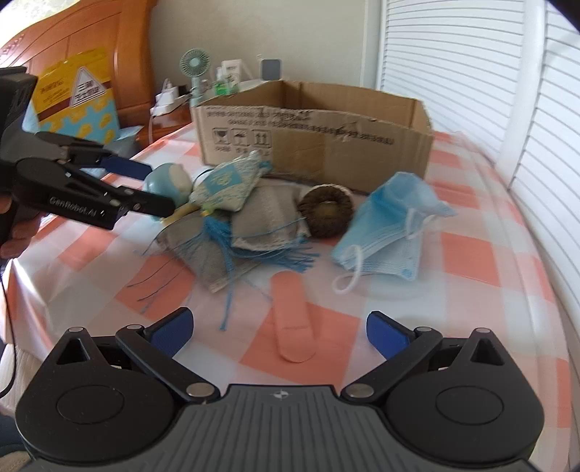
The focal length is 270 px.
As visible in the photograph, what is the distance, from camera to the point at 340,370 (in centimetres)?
13.3

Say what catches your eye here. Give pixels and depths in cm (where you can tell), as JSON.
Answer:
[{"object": "brown ring", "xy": [326, 211]}, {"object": "pink strip", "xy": [291, 320], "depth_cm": 15.9}, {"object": "checked tablecloth", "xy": [482, 254], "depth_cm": 19.1}]

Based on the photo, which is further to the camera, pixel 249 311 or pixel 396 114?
pixel 396 114

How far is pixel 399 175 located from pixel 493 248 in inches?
5.36

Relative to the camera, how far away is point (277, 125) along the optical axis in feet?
0.788

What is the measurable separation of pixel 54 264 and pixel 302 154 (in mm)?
272

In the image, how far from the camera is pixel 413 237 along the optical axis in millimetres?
192

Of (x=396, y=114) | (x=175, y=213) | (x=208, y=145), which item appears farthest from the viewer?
(x=396, y=114)

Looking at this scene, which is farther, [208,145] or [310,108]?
[310,108]

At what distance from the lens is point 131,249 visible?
0.209 meters

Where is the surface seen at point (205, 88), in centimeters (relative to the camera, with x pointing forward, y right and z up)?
(76.8, -26.2, 53.7)

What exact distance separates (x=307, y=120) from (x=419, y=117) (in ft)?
0.637

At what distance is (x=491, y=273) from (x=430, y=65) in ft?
2.122

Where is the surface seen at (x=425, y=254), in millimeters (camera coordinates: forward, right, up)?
(196, 114, -5)

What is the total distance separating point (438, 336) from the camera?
0.088 metres

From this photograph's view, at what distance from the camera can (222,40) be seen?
775 mm

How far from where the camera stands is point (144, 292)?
0.575 ft

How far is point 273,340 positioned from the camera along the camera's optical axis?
5.90 inches
